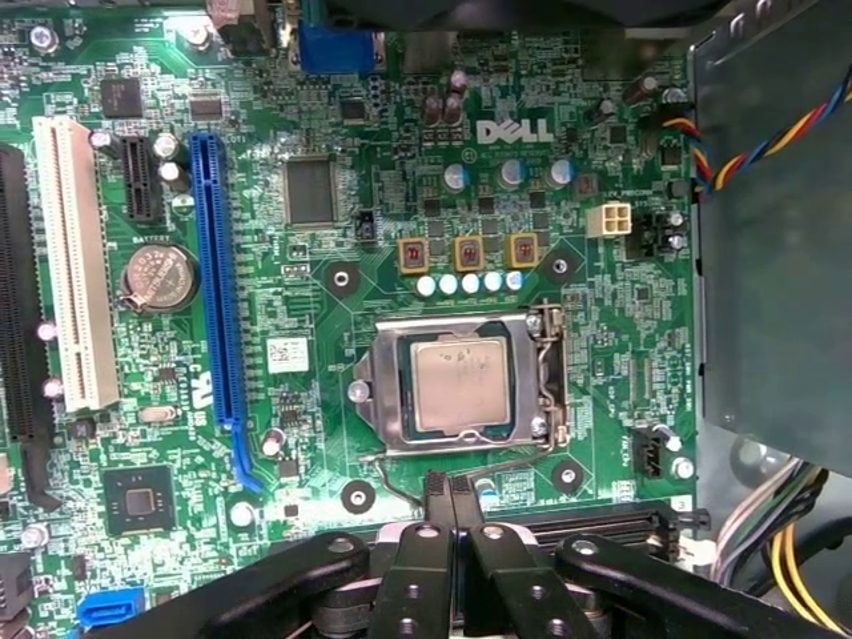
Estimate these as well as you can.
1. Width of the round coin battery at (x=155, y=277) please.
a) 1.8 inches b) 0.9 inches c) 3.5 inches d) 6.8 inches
b)
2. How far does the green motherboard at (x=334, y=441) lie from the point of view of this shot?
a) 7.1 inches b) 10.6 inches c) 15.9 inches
a)
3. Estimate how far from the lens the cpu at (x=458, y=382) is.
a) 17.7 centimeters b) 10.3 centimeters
a)
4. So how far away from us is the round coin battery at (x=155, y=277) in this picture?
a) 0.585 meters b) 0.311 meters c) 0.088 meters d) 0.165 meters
d)
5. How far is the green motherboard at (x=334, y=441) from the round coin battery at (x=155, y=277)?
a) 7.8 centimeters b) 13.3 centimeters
a)
